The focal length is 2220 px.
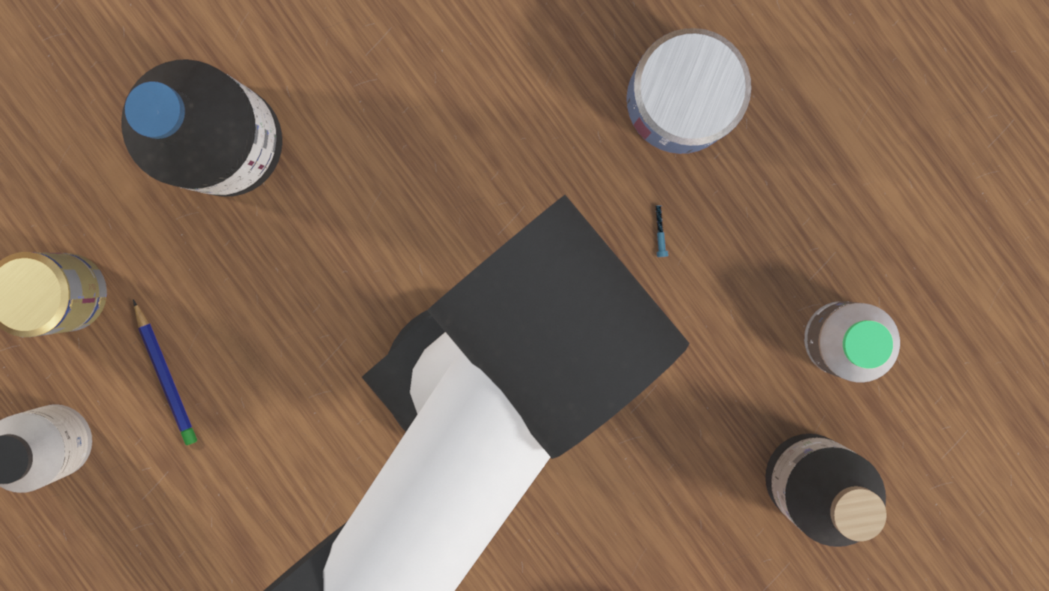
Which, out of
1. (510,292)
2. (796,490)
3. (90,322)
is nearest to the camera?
(510,292)

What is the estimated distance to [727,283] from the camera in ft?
4.956

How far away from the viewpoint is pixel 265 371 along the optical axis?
1511 millimetres

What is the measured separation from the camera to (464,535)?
998mm

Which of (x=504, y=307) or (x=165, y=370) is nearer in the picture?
(x=504, y=307)

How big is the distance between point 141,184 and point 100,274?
0.220 feet

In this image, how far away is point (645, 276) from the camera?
151.1 centimetres

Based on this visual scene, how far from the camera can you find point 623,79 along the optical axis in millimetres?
1509

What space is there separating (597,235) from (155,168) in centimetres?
43.5

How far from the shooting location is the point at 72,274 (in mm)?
1406

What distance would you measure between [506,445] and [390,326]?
55.6 cm

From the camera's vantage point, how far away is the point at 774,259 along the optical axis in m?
1.510

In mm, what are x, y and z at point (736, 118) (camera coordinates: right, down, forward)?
(134, -112, 1401)

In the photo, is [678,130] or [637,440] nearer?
[678,130]

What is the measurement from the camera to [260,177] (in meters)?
1.472

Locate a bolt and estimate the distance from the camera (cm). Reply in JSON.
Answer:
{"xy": [660, 234], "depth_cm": 150.4}

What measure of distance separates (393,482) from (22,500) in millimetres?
585

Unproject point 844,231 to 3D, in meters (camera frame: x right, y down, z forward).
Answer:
(0.218, -0.044, 1.510)
